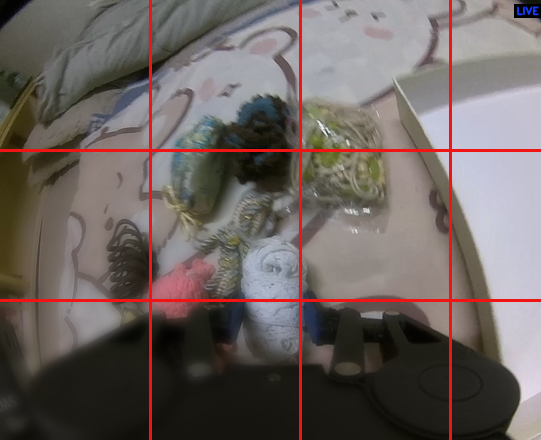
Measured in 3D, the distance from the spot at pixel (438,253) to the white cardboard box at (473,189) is 2.4 inches.
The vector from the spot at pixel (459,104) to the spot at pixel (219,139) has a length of 9.0 inches.
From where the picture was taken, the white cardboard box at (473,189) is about 5.9 inches away.
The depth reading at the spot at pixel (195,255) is 9.8 inches.
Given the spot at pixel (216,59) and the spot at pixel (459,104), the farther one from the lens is the spot at pixel (216,59).
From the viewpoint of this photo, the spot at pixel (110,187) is 15.3 inches away.
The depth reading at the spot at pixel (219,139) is 8.2 inches.
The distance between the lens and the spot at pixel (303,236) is 8.0 inches.
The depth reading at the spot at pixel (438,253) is 6.1 inches.
